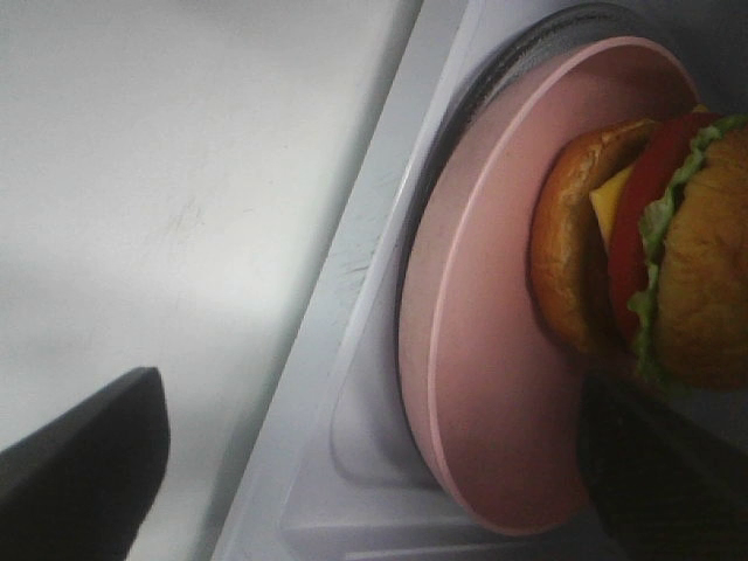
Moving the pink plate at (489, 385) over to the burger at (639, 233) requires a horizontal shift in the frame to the right.
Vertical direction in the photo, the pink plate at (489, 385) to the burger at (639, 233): up.
